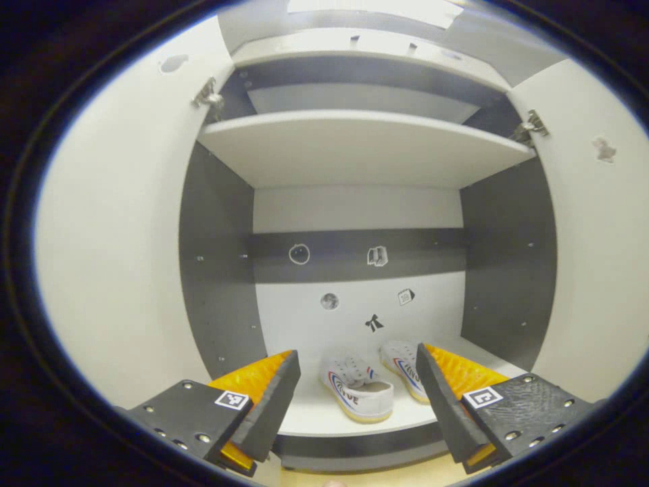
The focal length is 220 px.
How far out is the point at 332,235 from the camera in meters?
0.37

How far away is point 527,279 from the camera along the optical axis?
0.22 metres

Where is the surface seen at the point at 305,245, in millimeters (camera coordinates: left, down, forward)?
(32, 3, 366)

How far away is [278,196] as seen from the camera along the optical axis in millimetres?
371

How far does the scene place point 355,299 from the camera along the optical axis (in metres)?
0.36

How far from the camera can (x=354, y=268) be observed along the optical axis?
36.5cm

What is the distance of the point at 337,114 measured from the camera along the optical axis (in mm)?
165

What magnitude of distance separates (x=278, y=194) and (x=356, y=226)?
155 millimetres

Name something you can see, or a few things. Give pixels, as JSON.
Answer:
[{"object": "back panel", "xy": [356, 304]}, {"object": "open shoe cabinet", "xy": [356, 145]}]

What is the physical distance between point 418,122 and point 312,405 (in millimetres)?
457

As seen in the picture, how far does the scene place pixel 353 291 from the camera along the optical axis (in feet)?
1.19

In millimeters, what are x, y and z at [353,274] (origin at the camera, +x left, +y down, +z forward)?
(-48, 60, 364)

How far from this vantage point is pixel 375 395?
20.9 centimetres
